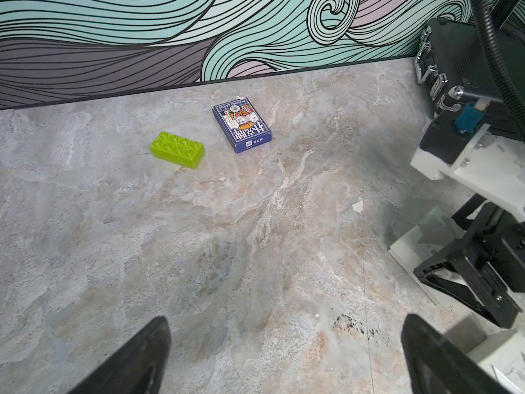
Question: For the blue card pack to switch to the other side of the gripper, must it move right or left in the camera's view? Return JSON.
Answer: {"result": "right"}

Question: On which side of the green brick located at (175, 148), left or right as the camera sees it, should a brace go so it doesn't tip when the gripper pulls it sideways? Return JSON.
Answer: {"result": "right"}

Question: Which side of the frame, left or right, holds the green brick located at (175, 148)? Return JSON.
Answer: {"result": "left"}

